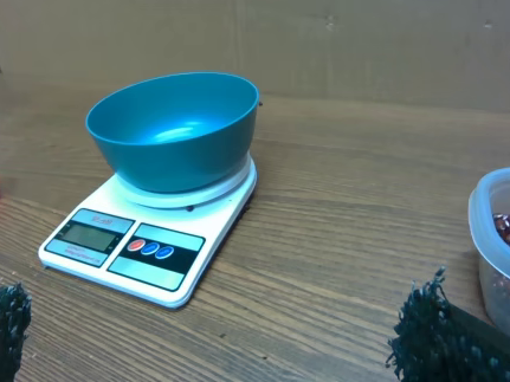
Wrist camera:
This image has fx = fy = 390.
Q: Which side, left or right, should the arm veer to deliberately nudge the display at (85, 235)?
[a] left
[b] right
A: a
Q: Which way should the camera turn, right or left, for the display to leave the frame before whatever is at the centre of the current view does?
[a] right
[b] left
A: a
Q: Imagine arms parked at each side of the frame. Which arm, left or right, would need to stretch less to reach the bowl at (172, 125)?
[a] left
[b] right
A: a
Q: If this photo were rotated 180 degrees, which side would the red button at (139, 244) be on, right or left?
[a] right
[b] left
A: a
